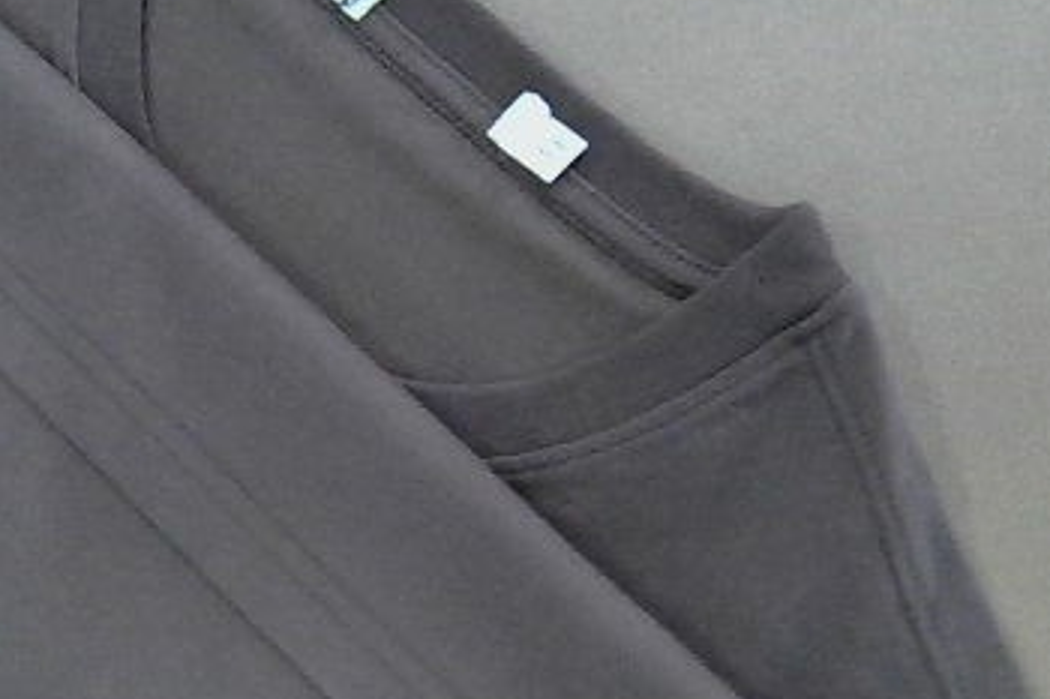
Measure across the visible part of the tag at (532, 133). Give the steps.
True span ~ 1.9 cm
Edge pixels: (507, 108), (566, 167)
Span in pixels = sqrt((566 - 507)**2 + (167 - 108)**2) = 83 px
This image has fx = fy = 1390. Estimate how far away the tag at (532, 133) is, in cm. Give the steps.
Depth = focal length * true span / span in pixels = 1390 * 1.9 / 83 = 31.8 cm
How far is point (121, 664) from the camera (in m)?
0.320
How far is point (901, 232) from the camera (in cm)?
28.3
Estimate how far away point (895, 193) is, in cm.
28.4
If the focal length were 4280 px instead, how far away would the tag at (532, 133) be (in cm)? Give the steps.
Depth = focal length * true span / span in pixels = 4280 * 1.9 / 83 = 98.0 cm
